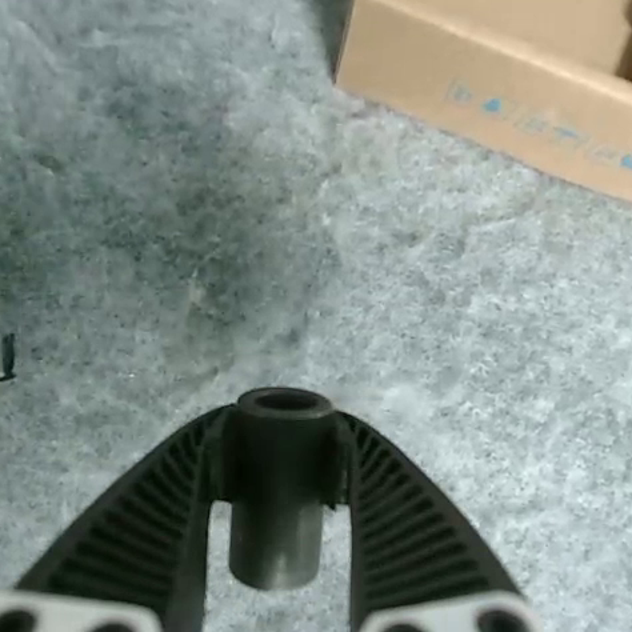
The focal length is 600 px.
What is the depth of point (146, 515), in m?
0.093
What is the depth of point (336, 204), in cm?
18.9
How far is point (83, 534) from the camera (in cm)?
8.6
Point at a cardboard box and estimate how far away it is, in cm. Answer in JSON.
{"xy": [512, 98], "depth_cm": 16.5}
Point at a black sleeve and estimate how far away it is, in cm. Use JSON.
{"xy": [275, 506], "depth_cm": 11.5}
